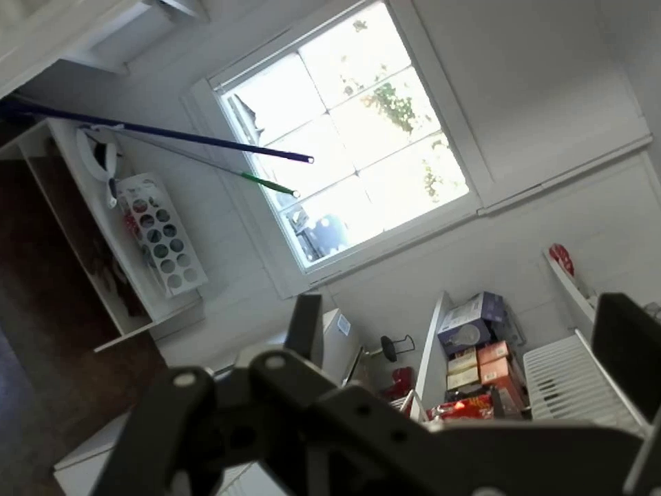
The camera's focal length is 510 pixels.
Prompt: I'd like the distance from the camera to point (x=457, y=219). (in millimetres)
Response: 1599 millimetres

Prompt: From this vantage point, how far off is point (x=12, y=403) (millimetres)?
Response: 1568 millimetres

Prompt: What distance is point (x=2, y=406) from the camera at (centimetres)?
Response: 154 centimetres

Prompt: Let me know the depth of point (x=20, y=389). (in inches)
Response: 63 inches

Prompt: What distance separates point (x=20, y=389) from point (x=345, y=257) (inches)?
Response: 42 inches

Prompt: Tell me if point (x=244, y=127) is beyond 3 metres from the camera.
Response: no

